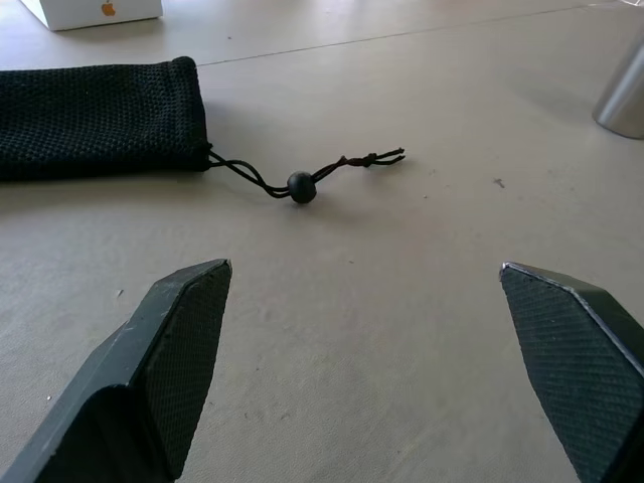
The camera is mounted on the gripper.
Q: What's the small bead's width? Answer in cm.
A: Approximately 1.3 centimeters
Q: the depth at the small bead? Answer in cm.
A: Approximately 17.9 centimeters
